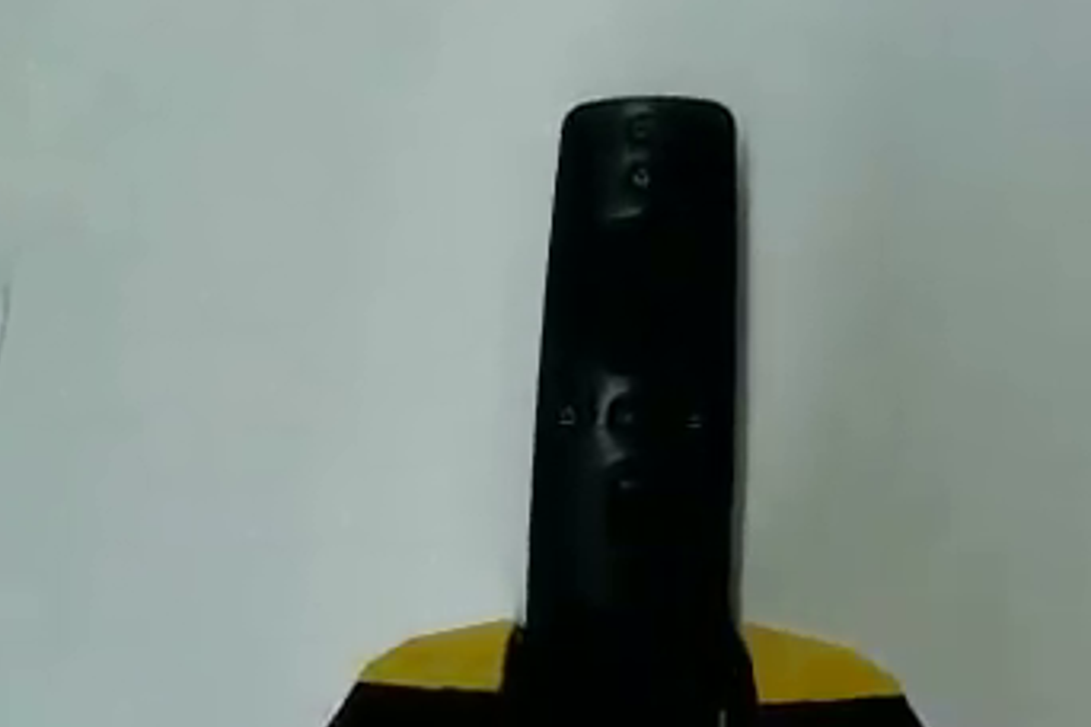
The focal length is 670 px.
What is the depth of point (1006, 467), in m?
0.130
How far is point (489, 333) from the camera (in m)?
0.146
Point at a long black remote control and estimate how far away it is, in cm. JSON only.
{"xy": [623, 652], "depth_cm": 10.3}
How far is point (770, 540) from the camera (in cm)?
13.0
